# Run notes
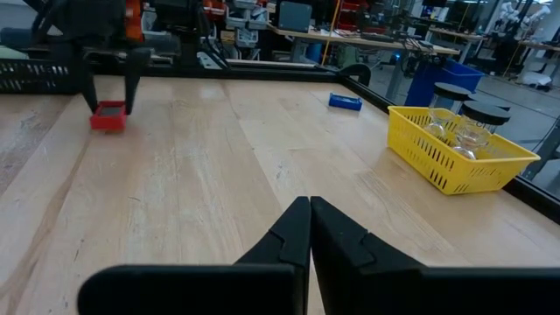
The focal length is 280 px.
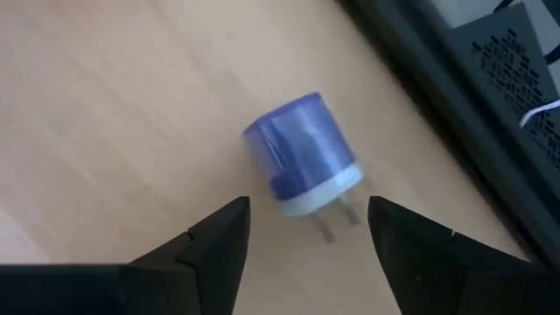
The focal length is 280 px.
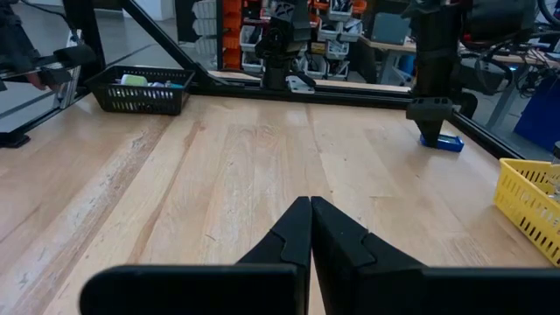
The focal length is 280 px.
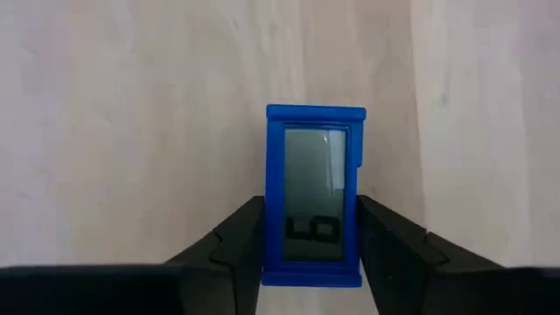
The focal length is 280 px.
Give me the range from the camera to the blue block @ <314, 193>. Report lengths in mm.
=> 98 mm.
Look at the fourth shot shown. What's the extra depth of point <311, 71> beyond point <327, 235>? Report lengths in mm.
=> 21 mm.
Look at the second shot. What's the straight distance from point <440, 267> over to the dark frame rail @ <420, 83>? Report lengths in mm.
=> 82 mm.
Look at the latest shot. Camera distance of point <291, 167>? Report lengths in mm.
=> 98 mm.
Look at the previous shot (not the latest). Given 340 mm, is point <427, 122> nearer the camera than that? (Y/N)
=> N.
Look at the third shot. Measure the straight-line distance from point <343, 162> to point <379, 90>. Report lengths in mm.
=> 335 mm.
